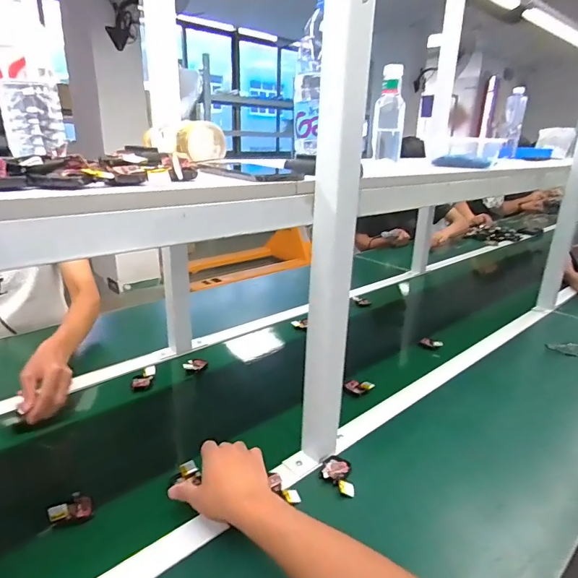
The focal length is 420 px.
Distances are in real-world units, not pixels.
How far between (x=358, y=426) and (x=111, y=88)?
7.607ft

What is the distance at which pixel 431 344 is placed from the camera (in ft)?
3.171

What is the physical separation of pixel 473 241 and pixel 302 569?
1670 mm

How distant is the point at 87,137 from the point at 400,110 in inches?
84.66

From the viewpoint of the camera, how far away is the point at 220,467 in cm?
50.1

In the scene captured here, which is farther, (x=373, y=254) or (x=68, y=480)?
(x=373, y=254)

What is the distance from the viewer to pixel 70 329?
2.751 ft

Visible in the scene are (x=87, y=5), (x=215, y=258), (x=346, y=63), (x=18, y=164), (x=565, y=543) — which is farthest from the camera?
(x=87, y=5)

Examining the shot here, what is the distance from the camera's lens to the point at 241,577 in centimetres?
43.5

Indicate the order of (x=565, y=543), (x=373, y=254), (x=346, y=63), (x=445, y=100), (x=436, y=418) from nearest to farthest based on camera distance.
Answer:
1. (x=346, y=63)
2. (x=565, y=543)
3. (x=436, y=418)
4. (x=445, y=100)
5. (x=373, y=254)

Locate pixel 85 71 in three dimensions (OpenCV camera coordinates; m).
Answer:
(-1.132, -1.209, 2.354)

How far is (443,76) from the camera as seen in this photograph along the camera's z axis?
1260mm

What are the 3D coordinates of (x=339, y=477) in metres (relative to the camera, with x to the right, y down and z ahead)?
(0.072, 0.264, 0.594)

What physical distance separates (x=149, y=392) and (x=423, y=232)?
991 millimetres

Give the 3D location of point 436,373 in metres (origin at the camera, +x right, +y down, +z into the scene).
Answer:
(0.321, 0.186, 0.924)

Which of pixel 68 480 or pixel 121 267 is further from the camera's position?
pixel 121 267

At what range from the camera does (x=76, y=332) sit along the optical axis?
849 millimetres

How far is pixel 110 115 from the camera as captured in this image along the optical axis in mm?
2350

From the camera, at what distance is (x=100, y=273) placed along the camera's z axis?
8.900 ft

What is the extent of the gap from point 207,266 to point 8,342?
112.3 centimetres

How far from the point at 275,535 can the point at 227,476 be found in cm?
8.8

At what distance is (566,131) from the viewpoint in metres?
1.323

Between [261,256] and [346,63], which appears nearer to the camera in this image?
[346,63]
